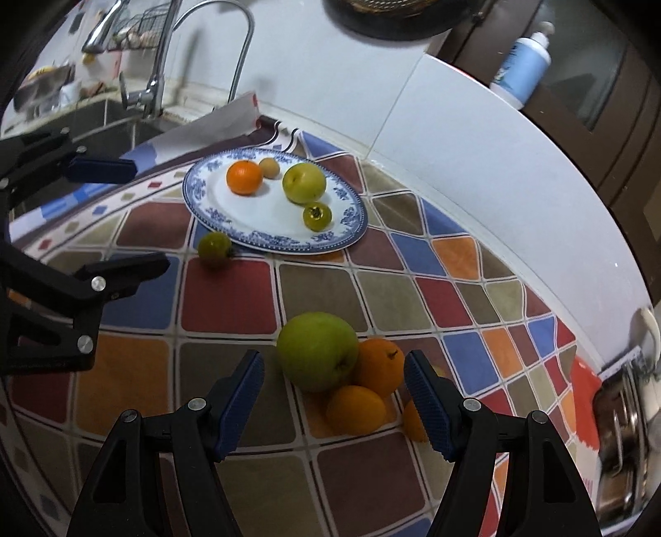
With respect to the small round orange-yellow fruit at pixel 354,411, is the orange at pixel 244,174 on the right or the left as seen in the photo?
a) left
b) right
a)
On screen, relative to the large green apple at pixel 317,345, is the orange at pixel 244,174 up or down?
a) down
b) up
b)
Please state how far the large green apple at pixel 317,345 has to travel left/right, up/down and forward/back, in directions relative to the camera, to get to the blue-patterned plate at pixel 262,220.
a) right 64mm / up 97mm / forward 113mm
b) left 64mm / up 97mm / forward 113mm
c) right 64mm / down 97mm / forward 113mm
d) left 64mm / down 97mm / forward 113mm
b)
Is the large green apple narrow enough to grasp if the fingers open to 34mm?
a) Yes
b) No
b)
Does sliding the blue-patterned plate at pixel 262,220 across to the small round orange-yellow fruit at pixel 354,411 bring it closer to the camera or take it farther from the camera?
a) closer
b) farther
a)
